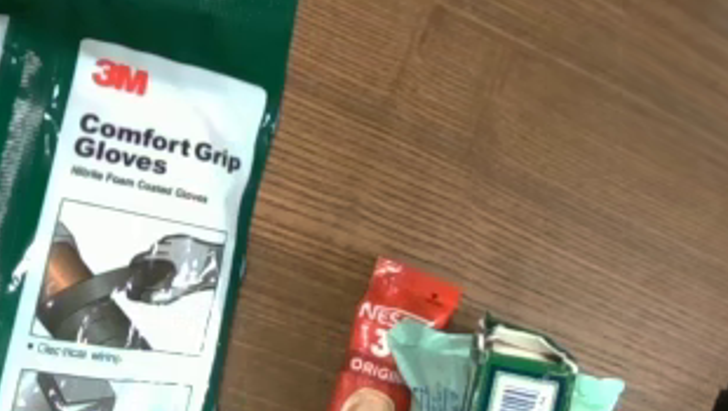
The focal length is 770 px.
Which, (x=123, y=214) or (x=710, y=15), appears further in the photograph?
(x=710, y=15)

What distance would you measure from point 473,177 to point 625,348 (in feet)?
0.312

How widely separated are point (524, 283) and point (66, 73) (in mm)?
176

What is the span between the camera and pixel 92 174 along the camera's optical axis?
0.698 ft

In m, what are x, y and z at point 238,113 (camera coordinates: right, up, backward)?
(-0.039, 0.029, -0.236)

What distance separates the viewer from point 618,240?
30.5cm

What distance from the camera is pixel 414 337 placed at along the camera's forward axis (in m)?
0.253

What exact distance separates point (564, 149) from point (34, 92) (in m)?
0.190

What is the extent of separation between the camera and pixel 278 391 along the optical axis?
25.2 centimetres

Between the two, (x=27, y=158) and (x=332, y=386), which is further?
(x=332, y=386)

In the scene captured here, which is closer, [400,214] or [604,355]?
[400,214]

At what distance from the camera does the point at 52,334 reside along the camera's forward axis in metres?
0.209

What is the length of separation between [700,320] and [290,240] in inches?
7.06

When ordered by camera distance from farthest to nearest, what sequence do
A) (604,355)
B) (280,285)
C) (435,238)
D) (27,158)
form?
1. (604,355)
2. (435,238)
3. (280,285)
4. (27,158)

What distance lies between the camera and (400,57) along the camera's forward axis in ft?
0.876

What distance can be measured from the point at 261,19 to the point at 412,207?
3.27 inches

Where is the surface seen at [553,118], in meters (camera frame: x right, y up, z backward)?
(0.071, 0.033, -0.292)

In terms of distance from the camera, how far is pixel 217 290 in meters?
0.232

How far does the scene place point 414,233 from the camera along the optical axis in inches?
10.64

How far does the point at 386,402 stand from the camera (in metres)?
0.259

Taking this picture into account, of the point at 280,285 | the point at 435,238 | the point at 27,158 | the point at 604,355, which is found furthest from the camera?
the point at 604,355

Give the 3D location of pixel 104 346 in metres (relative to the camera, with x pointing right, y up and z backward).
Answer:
(-0.074, -0.040, -0.215)

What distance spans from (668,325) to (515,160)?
3.78 inches
